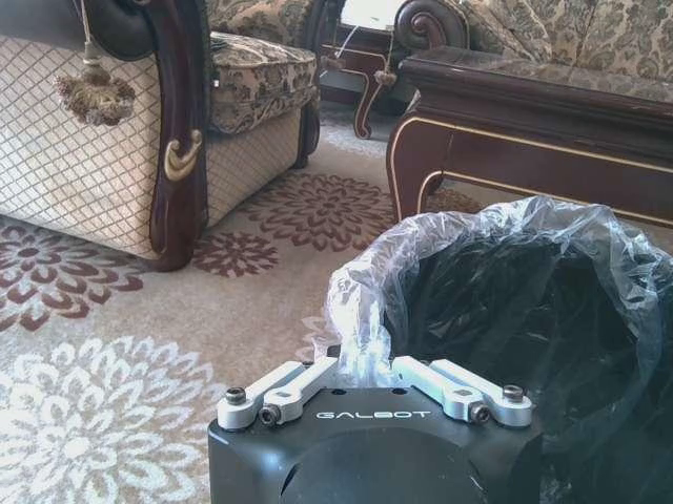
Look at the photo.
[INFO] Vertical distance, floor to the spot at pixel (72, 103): 40.5 centimeters
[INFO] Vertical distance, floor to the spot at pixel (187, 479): 0.0 centimeters
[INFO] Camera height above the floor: 57.1 centimeters
